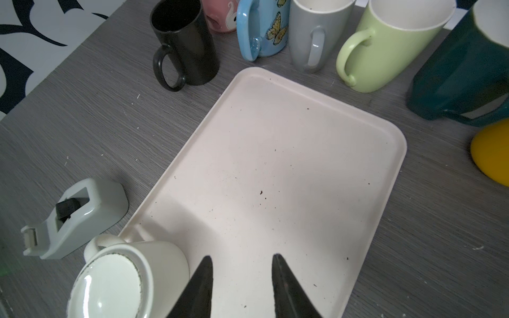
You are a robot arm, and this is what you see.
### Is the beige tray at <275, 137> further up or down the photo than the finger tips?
up

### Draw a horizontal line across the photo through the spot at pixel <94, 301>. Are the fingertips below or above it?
above

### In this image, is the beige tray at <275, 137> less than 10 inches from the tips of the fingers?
yes

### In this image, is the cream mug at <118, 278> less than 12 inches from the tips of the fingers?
yes

